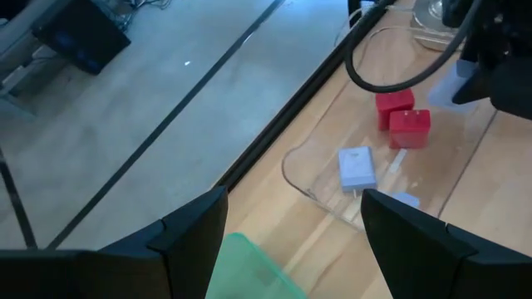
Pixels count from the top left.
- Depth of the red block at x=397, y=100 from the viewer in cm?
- 35.3 cm
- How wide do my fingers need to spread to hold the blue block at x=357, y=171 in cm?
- 4.4 cm
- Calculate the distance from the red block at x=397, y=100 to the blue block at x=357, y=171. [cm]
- 10.7 cm
